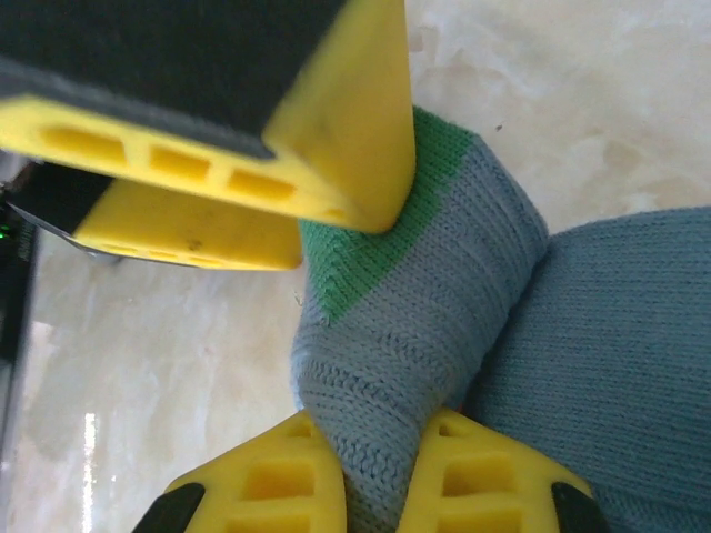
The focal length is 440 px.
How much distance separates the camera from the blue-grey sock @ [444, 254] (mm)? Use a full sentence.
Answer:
By my estimate, the blue-grey sock @ [444, 254] is 82 millimetres from the camera.
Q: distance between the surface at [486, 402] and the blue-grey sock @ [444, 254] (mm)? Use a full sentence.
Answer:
The segment joining the surface at [486, 402] and the blue-grey sock @ [444, 254] has a length of 38 millimetres.
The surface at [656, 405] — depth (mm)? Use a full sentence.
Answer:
The distance from the camera to the surface at [656, 405] is 81 millimetres.
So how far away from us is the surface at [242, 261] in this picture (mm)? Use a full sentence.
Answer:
By my estimate, the surface at [242, 261] is 129 millimetres from the camera.
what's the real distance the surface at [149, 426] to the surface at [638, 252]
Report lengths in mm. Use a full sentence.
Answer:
The surface at [638, 252] lies at a distance from the surface at [149, 426] of about 171 millimetres.
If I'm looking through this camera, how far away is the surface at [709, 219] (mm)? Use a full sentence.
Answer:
The camera is separated from the surface at [709, 219] by 88 millimetres.
